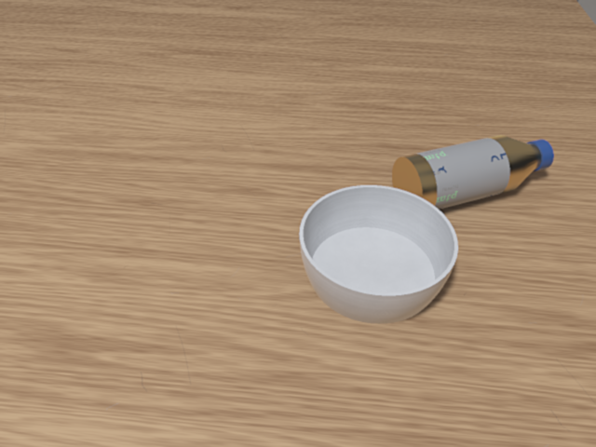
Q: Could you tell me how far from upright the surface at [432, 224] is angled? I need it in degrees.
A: 7
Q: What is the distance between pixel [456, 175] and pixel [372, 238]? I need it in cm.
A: 9
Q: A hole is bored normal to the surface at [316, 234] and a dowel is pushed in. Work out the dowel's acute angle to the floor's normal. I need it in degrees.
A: 76
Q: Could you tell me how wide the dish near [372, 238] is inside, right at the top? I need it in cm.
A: 12
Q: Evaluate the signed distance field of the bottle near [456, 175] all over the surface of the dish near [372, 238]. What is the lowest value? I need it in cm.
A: 1
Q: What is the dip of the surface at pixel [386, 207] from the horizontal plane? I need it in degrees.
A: 81
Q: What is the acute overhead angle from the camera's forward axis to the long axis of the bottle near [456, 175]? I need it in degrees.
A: 69
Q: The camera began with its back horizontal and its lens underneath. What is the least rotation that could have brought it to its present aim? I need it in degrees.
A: 47
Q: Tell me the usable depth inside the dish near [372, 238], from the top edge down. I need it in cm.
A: 4
